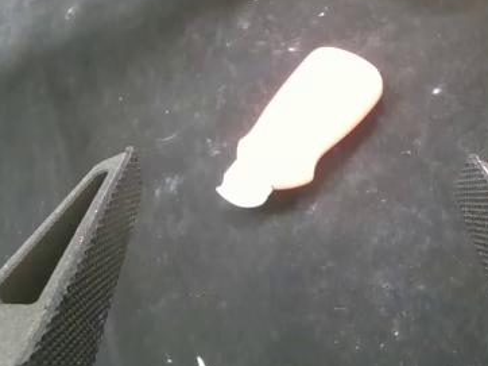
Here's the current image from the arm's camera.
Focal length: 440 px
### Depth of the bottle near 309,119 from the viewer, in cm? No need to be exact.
Looks like 26 centimetres.

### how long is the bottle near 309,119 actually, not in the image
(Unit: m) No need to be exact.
That's around 0.12 metres.

